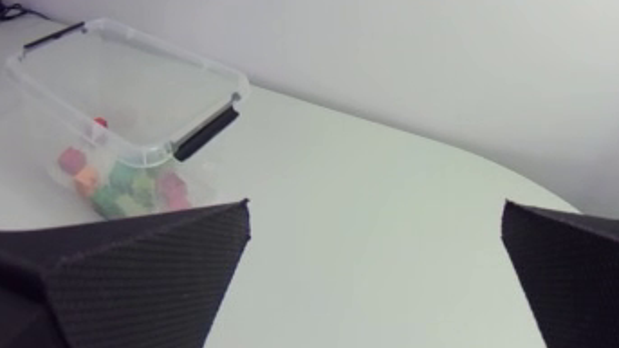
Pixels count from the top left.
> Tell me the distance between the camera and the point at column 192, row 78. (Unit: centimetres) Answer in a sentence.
Looking through the camera, the point at column 192, row 78 is about 49.3 cm away.
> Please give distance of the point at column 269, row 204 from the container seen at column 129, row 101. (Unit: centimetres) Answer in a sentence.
The direct distance between the point at column 269, row 204 and the container seen at column 129, row 101 works out to 25.4 cm.
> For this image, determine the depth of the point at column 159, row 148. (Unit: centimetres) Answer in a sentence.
The camera sees the point at column 159, row 148 at a depth of 34.8 cm.
